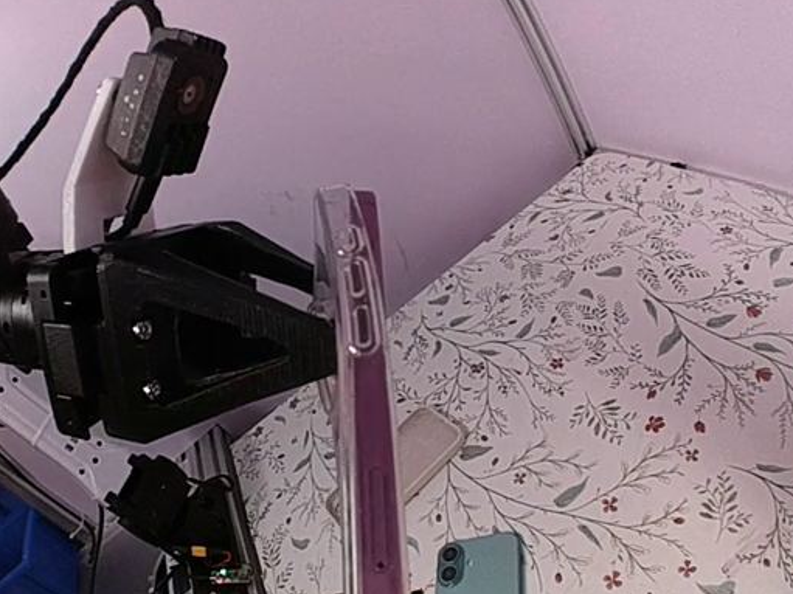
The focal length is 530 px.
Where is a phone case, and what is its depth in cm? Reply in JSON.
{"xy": [346, 242], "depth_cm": 12.8}
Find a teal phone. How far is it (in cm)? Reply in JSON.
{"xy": [481, 569], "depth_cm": 38.6}
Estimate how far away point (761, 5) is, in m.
0.335
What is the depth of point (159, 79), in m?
0.150
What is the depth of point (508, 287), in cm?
61.9
